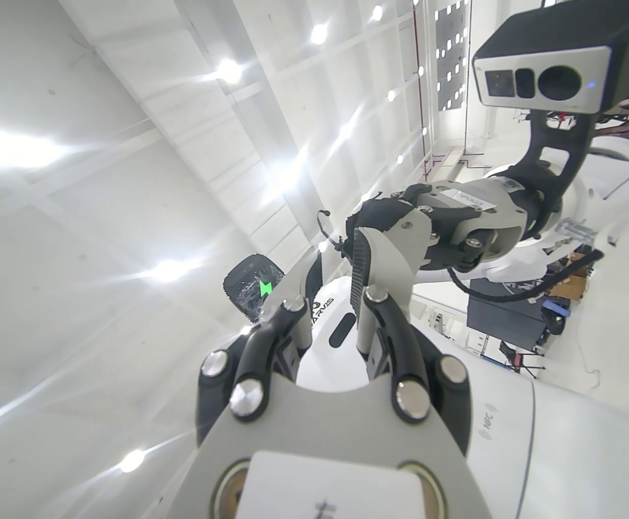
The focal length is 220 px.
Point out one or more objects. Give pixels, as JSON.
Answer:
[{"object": "zip tie", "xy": [320, 224]}]

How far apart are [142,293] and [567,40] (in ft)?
13.67

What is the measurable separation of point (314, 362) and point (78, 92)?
157.45 inches

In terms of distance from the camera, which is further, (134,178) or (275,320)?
(134,178)

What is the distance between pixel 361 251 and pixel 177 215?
12.771ft

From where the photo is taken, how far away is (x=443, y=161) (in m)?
6.78

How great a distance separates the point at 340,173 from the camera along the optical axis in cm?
504.8

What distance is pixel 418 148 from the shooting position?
6784mm

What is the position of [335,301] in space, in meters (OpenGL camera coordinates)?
(0.005, -0.116, -0.432)

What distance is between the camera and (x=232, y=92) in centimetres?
331.9

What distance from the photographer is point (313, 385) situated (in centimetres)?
35.7

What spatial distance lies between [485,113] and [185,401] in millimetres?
8919

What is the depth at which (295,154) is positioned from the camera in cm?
421.0

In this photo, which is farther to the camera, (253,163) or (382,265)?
(253,163)

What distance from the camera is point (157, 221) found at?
10.124 feet

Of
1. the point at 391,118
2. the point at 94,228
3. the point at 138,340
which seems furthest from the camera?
the point at 391,118

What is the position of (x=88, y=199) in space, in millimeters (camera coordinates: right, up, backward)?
(-2939, 522, -2630)

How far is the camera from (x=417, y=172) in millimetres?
7079
